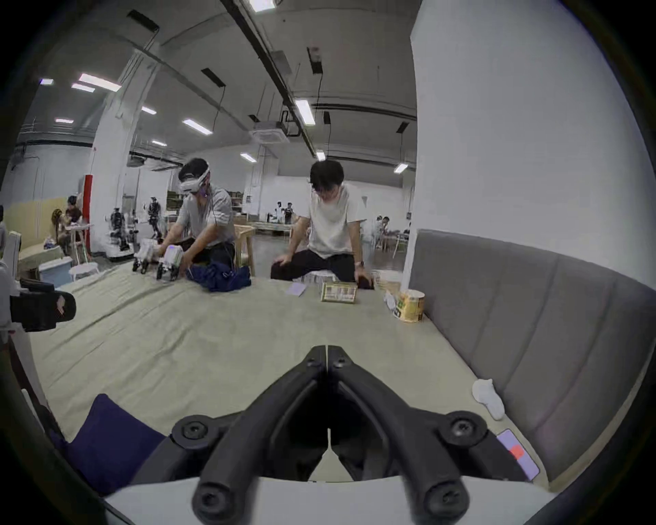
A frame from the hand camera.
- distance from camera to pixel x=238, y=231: 1495mm
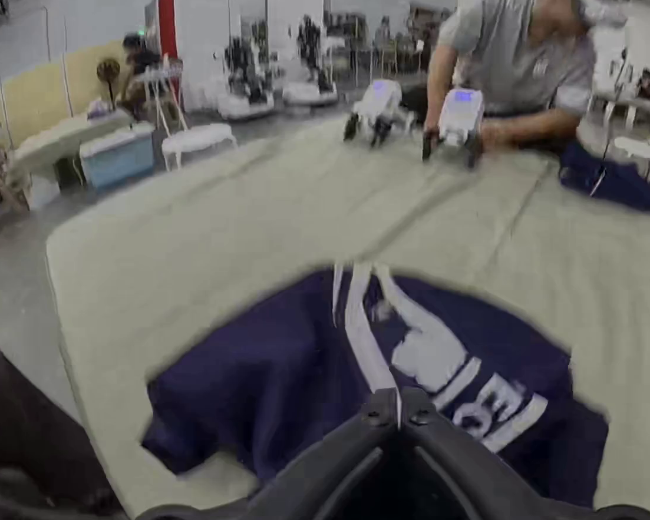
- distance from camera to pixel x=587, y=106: 713mm
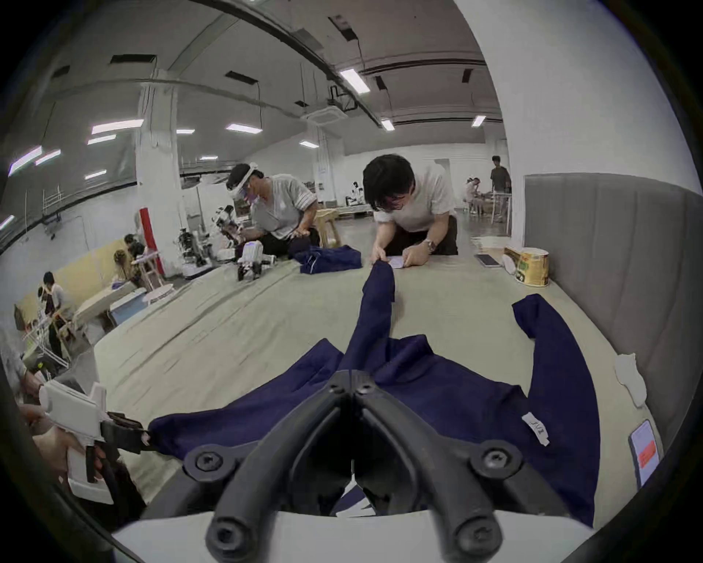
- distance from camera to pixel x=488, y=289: 554mm
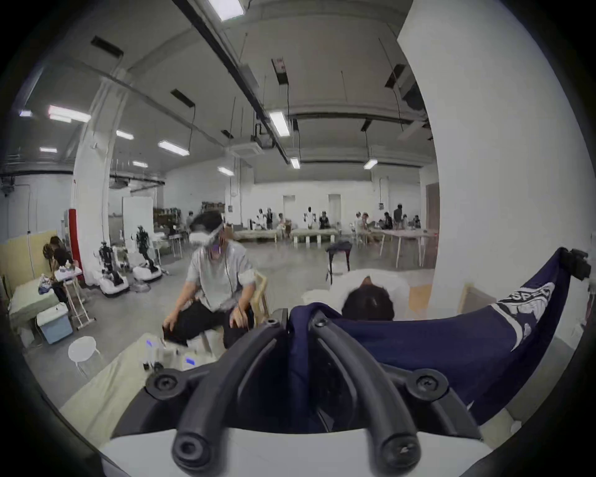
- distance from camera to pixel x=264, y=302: 1320mm
